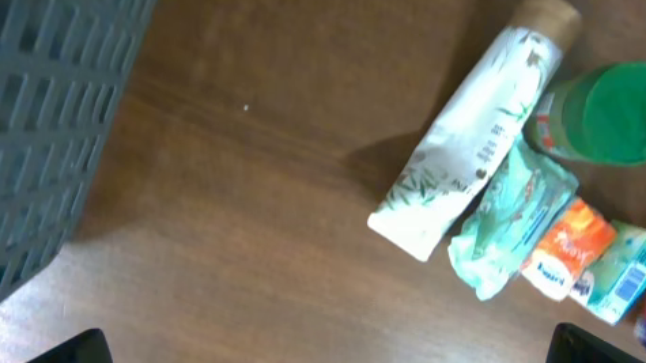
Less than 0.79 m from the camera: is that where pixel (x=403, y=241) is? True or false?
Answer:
True.
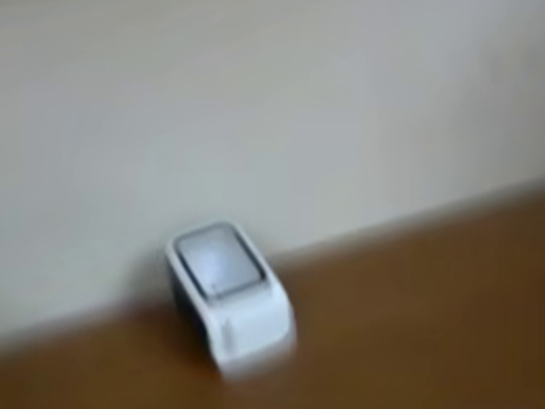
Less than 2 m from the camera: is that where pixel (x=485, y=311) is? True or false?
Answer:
True.
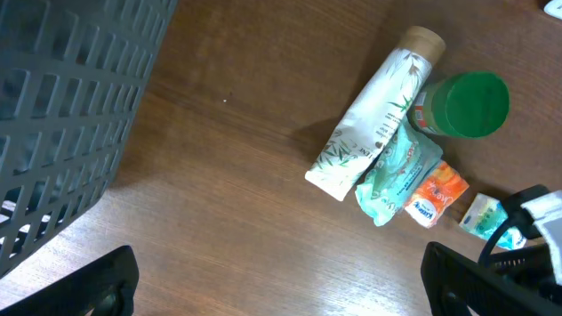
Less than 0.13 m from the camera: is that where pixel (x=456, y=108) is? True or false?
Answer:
False.
